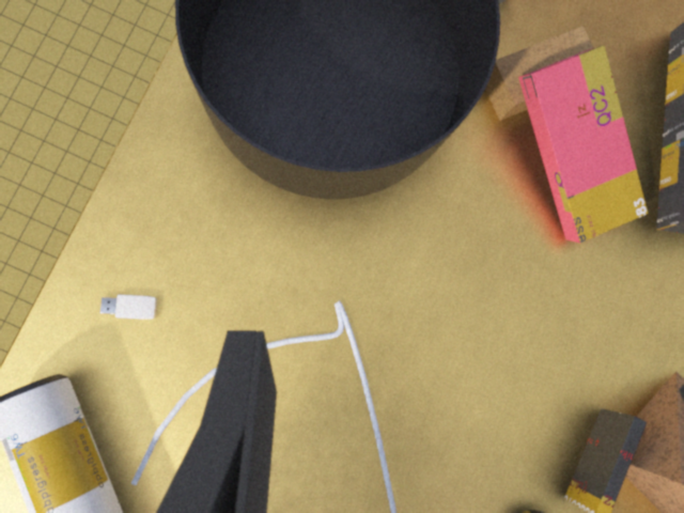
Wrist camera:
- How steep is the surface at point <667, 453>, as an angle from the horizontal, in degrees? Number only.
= 90
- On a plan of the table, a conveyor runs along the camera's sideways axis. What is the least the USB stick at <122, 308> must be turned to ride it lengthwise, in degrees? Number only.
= 3
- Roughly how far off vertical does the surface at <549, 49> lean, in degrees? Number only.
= 90
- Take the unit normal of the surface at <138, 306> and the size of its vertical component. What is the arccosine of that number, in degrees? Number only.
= 0
